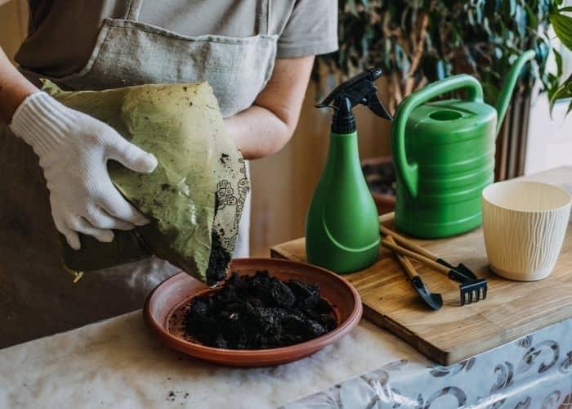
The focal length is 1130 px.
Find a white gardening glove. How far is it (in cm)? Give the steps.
Position in the image: (80, 167)
Opposite edges: (33, 93), (119, 229)
Span in pixels = sqrt((119 - 33)^2 + (229 - 93)^2) = 161 px
True span: about 20.3 cm
Distance = focal length * true span / span in pixels = 1130 * 20.3 / 161 = 142.5 cm
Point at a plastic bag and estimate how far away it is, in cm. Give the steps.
Position in the image: (175, 183)
Opposite edges: (147, 85), (191, 275)
Span in pixels = sqrt((191 - 147)^2 + (275 - 85)^2) = 195 px
True span: about 24.8 cm
Distance = focal length * true span / span in pixels = 1130 * 24.8 / 195 = 143.7 cm
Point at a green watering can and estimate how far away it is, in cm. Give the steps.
Position in the image: (446, 154)
Opposite edges: (417, 235), (528, 51)
Span in pixels = sqrt((528 - 417)^2 + (235 - 51)^2) = 215 px
True span: about 34.2 cm
Distance = focal length * true span / span in pixels = 1130 * 34.2 / 215 = 179.7 cm
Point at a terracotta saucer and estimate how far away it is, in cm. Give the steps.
Position in the image: (279, 268)
Opposite edges: (145, 319), (360, 304)
Span in pixels = sqrt((360 - 145)^2 + (319 - 304)^2) = 216 px
True span: about 29.9 cm
Distance = focal length * true span / span in pixels = 1130 * 29.9 / 216 = 156.4 cm
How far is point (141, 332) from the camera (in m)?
1.543
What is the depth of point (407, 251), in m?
1.716
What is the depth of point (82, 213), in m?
1.424
